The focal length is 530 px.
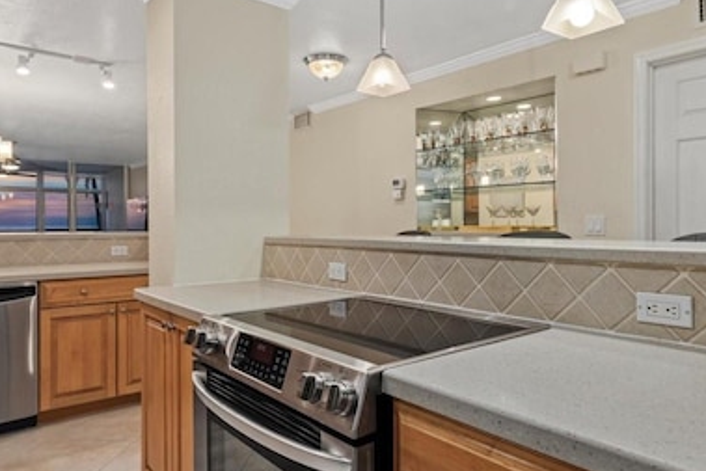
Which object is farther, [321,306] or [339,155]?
[339,155]

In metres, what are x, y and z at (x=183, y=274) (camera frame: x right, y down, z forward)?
(-0.78, 0.18, 2.43)

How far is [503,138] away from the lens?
3.92m

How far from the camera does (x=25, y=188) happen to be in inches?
417

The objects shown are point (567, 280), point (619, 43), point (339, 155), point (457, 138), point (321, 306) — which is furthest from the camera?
point (339, 155)

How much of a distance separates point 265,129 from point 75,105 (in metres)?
3.88

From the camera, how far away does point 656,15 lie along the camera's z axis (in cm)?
296

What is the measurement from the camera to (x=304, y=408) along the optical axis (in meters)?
1.10

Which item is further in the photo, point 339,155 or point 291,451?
point 339,155

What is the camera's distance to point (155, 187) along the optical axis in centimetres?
260

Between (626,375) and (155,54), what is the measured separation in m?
2.47

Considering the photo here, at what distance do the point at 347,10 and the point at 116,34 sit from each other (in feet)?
5.06

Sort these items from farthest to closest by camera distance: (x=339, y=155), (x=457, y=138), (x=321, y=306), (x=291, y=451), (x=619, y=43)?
(x=339, y=155) → (x=457, y=138) → (x=619, y=43) → (x=321, y=306) → (x=291, y=451)

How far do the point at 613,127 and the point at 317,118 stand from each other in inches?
119

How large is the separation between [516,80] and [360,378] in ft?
10.4

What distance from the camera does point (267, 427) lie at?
48.4 inches

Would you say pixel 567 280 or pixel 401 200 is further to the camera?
pixel 401 200

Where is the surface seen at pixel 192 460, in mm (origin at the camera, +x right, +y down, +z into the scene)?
(-536, 755, 1749)

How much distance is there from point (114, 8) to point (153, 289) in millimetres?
1772

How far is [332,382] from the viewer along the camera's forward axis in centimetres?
104

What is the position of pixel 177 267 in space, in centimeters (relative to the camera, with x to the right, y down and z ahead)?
(-80, 15, 241)

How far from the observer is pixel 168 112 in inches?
96.5

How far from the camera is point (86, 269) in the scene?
329 centimetres
